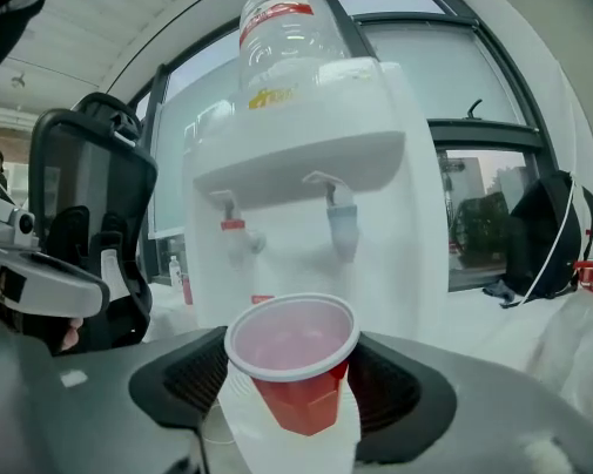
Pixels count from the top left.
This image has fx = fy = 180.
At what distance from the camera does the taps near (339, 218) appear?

around 148 mm

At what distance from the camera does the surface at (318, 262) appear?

around 185 mm

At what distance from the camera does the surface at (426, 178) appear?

around 133 mm

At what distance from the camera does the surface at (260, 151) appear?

around 169 mm

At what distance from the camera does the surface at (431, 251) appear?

around 137 mm

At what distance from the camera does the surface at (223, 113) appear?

around 184 mm

